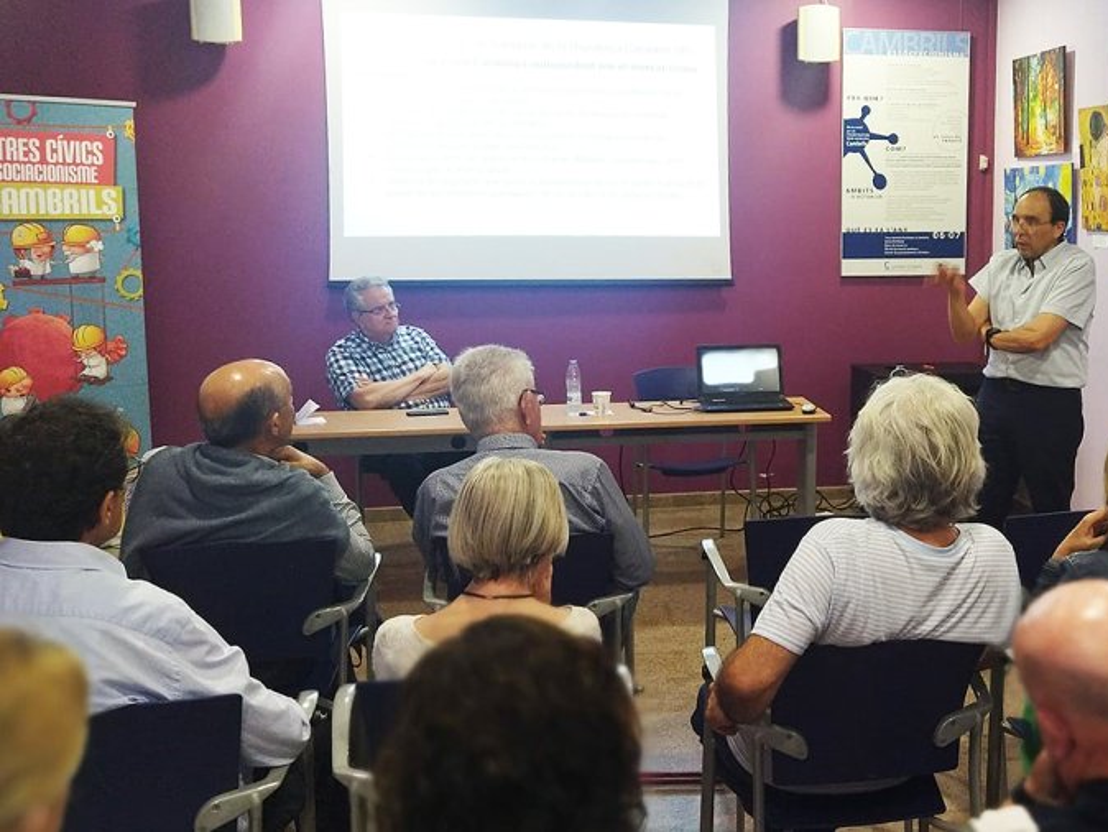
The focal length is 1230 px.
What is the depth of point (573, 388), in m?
5.258
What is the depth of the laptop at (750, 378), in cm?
498.0
